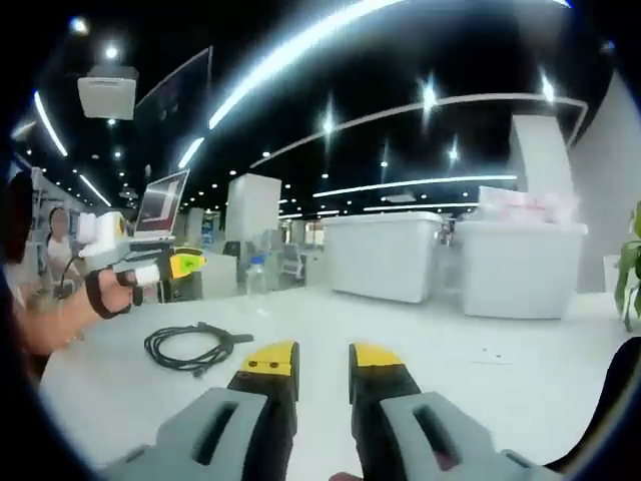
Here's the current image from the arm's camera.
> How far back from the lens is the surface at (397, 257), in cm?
I'd estimate 61.3 centimetres.
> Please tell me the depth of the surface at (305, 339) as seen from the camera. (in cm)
Roughly 37.2 centimetres.
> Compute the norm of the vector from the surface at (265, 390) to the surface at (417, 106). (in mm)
Close to 2890 millimetres.
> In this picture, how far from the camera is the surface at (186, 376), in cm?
Approximately 19.1 centimetres.
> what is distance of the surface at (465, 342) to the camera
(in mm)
The depth is 315 millimetres.
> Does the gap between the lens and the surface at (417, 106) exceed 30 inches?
Yes.
